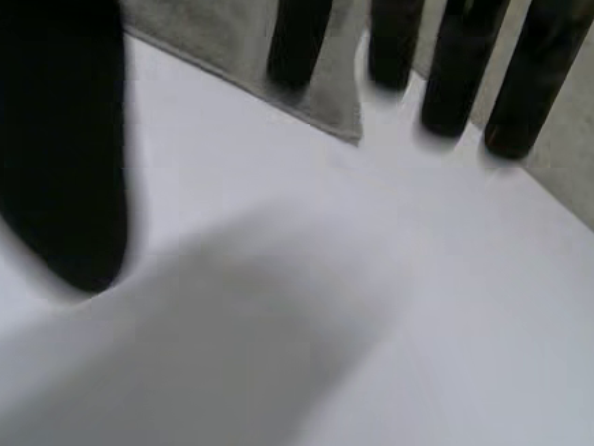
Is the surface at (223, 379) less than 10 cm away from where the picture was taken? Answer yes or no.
no
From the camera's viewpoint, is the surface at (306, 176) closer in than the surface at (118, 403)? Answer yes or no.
no
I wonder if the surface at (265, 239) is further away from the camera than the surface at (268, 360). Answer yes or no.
yes
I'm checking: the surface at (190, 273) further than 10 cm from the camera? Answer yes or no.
yes
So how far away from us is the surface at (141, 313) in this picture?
19.8 cm
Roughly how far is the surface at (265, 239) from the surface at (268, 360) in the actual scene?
7.3 cm
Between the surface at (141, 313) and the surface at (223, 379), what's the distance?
3.9 cm
